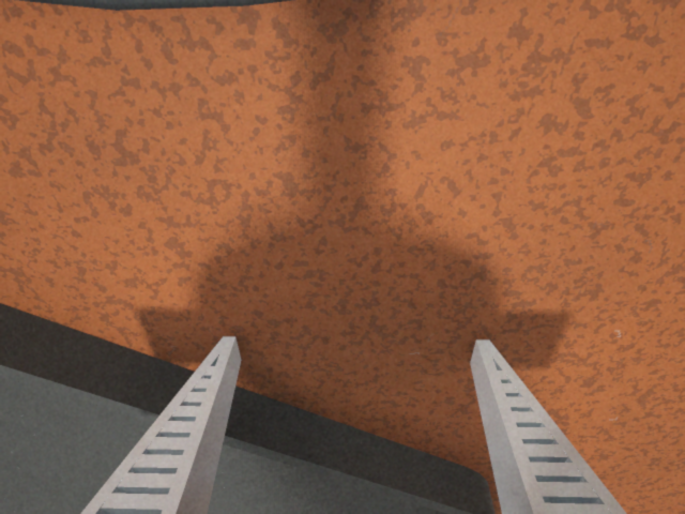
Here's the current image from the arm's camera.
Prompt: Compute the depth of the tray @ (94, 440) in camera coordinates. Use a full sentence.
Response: Relative to the camera, the tray @ (94, 440) sits at a depth of 16.0 centimeters.

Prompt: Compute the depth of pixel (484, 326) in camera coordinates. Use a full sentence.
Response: Relative to the camera, pixel (484, 326) sits at a depth of 12.4 centimeters.

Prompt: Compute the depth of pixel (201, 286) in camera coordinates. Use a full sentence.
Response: Relative to the camera, pixel (201, 286) sits at a depth of 11.8 centimeters.

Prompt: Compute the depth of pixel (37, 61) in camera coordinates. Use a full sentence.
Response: Relative to the camera, pixel (37, 61) sits at a depth of 8.4 centimeters.

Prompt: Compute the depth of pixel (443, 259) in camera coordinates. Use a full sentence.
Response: Relative to the camera, pixel (443, 259) sits at a depth of 11.0 centimeters.

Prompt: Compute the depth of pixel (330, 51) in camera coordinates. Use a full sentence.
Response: Relative to the camera, pixel (330, 51) sits at a depth of 8.2 centimeters.

